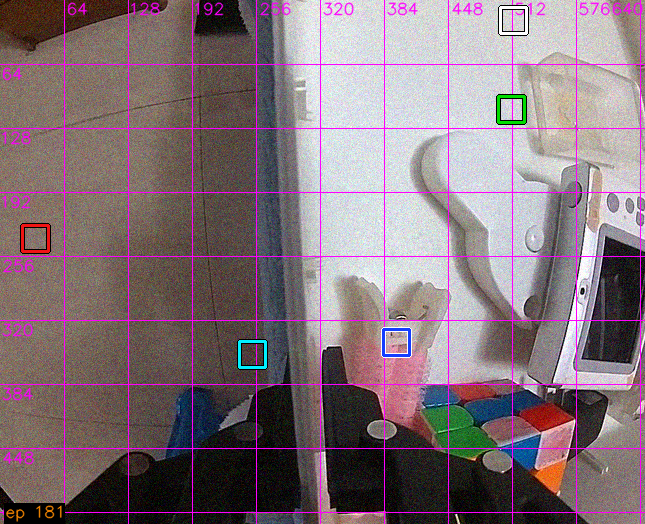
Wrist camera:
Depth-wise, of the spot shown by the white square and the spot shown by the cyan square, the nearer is the spot shown by the white square.
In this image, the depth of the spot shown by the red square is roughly 843 millimeters.
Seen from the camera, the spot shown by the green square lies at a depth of 162 millimeters.
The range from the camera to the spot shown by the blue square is 149 millimeters.
